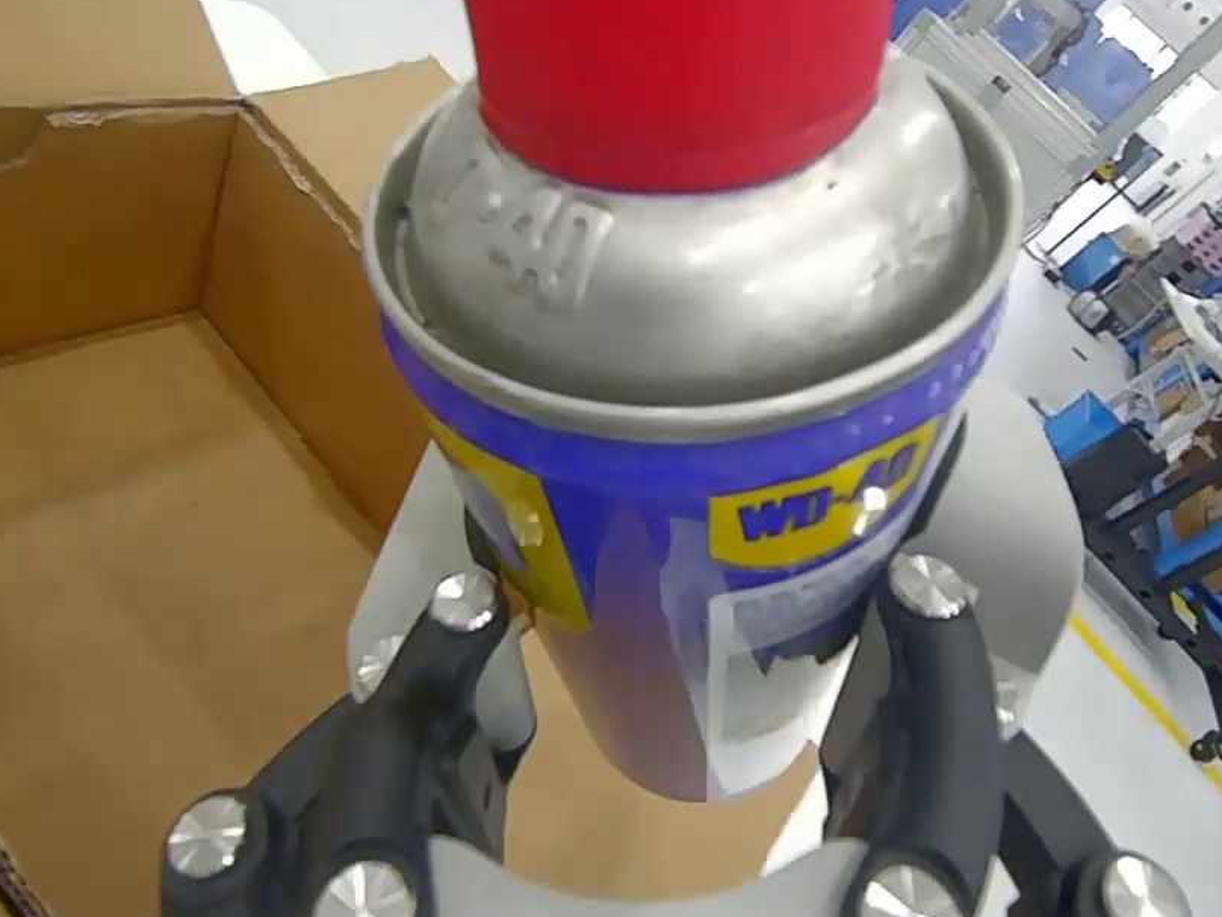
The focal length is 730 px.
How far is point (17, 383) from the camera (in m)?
0.369
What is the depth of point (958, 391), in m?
0.069
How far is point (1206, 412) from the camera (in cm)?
250.0
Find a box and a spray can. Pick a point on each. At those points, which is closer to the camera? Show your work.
Box: at (79, 435), depth ≈ 37.3 cm
Spray can: at (690, 268), depth ≈ 5.9 cm
Compare the depths: 5.9 < 37.3
Answer: spray can
